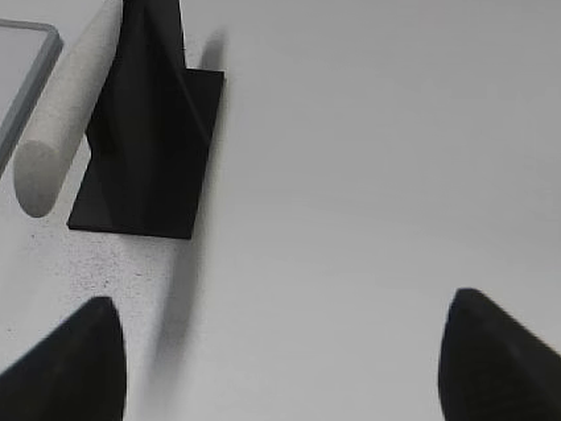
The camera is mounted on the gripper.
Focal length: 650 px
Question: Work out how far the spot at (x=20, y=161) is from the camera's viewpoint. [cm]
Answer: 25.7

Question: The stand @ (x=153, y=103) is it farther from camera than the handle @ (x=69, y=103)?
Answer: Yep.

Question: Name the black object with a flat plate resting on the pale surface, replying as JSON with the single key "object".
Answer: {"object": "stand"}

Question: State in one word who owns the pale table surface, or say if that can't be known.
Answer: Unknown

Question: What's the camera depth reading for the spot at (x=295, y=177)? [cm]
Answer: 44.2

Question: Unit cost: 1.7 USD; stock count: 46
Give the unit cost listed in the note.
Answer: 1.7 USD

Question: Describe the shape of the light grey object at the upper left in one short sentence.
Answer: It is a long cylinder with a rounded end.

